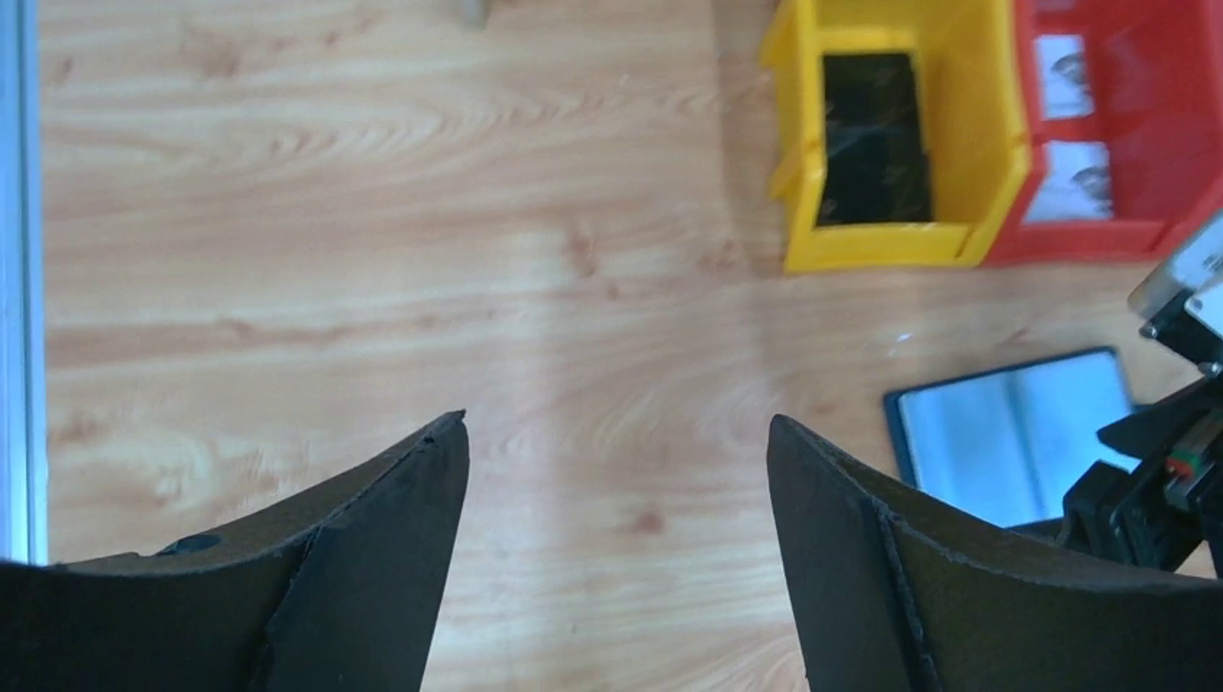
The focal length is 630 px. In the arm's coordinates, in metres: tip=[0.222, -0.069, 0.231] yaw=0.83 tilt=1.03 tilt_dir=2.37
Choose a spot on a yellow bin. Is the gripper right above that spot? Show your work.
Yellow bin: pixel (981, 144)
Going straight down, the gripper lands at: (601, 432)
Error right in the picture ≈ 0.211 m
Error up in the picture ≈ 0.162 m
Picture right, in the arm's axes = (cos(yaw), sin(yaw)) = (cos(0.83), sin(0.83)) = (0.675, 0.738)
Picture up, in the arm's axes = (-sin(yaw), cos(yaw)) = (-0.738, 0.675)
Move = error right × picture right + error up × picture up = 0.211 × (0.675, 0.738) + 0.162 × (-0.738, 0.675) = (0.023, 0.265) m
Target = tip + move = (0.222, -0.069) + (0.023, 0.265) = (0.245, 0.196) m
Distance to move = √(0.023² + 0.265²) = 0.266 m
Lined up (within 0.02 m)? 0.266 ≥ 0.02, so no
